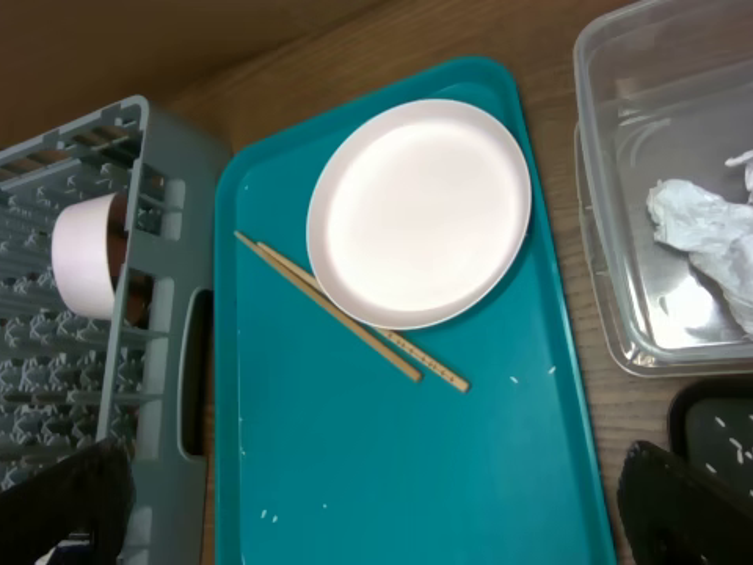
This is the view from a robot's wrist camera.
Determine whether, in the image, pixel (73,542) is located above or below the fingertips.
below
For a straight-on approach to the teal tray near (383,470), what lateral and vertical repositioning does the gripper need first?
0.6 cm to the right and 21.3 cm down
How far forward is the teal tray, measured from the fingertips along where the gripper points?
about 21.3 cm
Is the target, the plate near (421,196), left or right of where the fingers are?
right
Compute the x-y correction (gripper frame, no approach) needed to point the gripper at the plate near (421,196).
3.6 cm to the right and 3.9 cm down
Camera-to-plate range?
about 41.2 cm
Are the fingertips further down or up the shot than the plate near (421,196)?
down
